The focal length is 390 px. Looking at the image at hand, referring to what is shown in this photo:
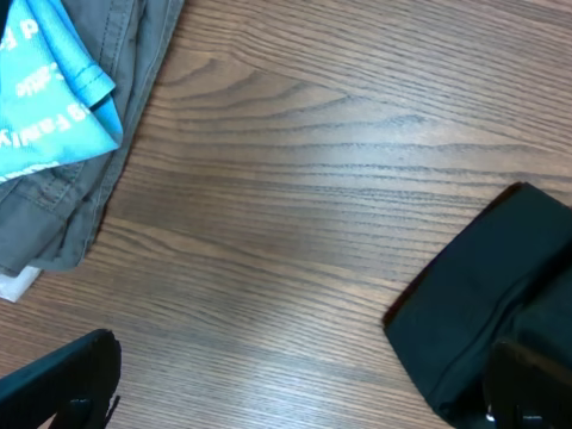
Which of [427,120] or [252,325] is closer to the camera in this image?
[427,120]

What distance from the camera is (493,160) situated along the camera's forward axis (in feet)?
0.884

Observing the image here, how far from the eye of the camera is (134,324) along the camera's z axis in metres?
0.288

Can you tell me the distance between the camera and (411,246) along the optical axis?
278 mm

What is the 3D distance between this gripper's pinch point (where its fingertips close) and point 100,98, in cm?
17.4

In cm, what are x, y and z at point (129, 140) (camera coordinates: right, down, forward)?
(-10.0, -4.8, 25.2)

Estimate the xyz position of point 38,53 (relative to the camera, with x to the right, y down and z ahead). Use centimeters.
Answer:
(-11.4, -7.5, 18.4)

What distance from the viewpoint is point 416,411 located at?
295mm

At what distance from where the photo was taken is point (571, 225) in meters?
0.268

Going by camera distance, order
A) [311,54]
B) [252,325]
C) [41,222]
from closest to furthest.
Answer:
[41,222] < [311,54] < [252,325]

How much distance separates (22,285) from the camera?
0.266 m

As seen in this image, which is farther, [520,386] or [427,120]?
[427,120]

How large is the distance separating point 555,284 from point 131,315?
30.2 centimetres

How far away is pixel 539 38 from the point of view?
0.258 meters

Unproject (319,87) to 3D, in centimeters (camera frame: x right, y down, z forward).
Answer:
(2.3, -8.7, 26.4)

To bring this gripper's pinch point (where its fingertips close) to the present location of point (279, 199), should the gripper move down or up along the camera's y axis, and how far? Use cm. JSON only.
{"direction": "up", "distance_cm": 4.4}

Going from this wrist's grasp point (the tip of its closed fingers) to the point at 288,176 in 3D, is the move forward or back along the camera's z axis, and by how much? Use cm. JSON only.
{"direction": "forward", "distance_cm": 17.7}

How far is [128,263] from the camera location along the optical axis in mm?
282

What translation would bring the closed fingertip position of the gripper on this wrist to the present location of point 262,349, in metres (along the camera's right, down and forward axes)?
(-0.021, 0.067, 0.194)

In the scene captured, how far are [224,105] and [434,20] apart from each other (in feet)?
0.506

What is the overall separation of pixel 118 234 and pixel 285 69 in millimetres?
163

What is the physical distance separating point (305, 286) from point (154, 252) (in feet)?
0.365

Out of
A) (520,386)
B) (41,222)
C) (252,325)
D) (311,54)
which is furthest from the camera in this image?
(252,325)

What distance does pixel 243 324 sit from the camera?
28.7cm

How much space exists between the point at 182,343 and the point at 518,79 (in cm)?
30.7

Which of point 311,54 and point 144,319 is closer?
point 311,54

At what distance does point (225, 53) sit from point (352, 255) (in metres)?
0.165
